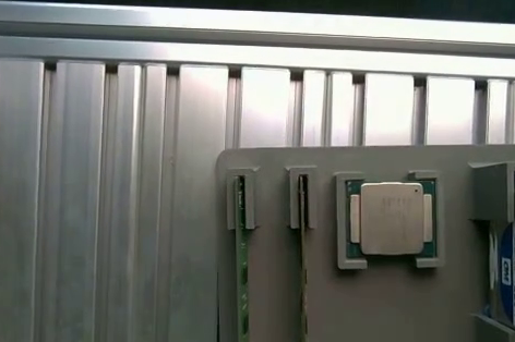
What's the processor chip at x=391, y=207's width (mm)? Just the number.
38

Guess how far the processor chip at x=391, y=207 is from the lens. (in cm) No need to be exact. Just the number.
25

